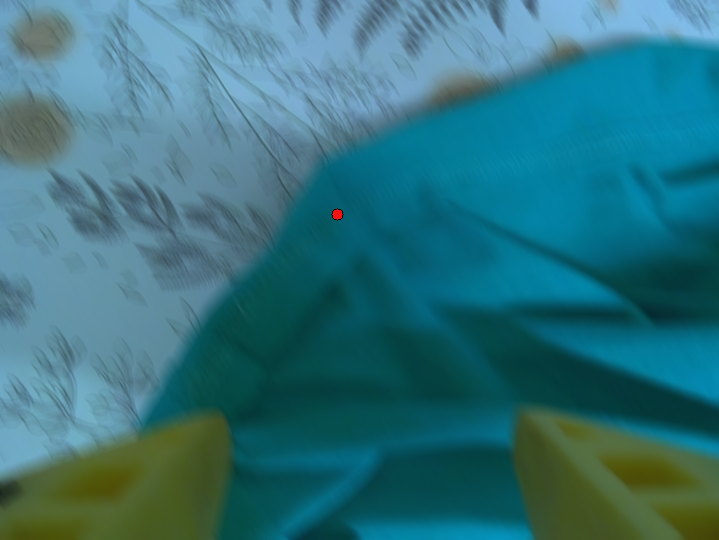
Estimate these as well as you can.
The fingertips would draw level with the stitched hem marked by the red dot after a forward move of 3.3 in.
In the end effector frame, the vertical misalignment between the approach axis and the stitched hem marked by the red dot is 0.8 in up.
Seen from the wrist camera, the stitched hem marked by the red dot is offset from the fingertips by 0.5 in to the left.
